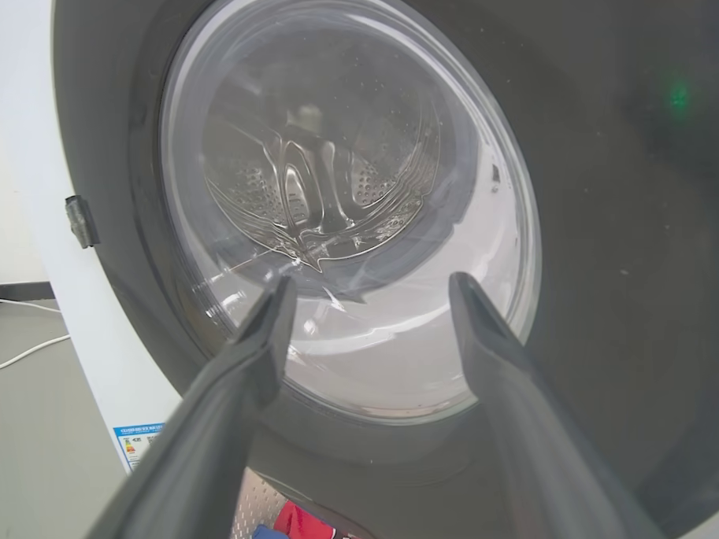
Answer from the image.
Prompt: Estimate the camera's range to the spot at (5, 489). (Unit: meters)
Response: 0.597 m.

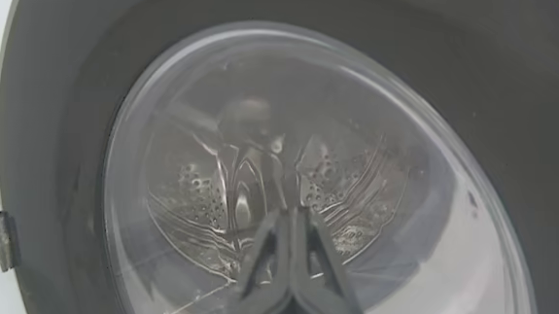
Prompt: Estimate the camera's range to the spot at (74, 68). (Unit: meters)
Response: 0.288 m.

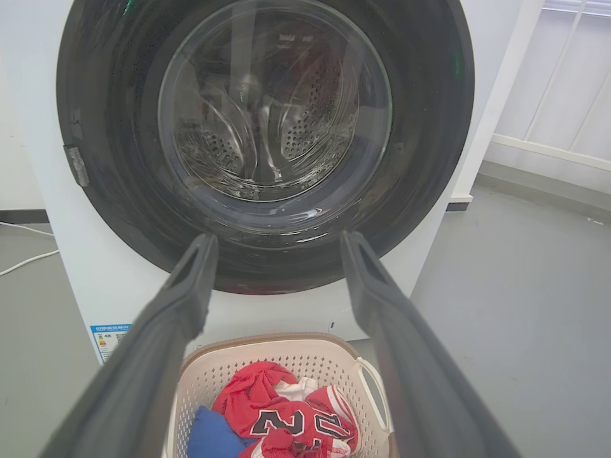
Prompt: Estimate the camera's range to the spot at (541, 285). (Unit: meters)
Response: 0.978 m.

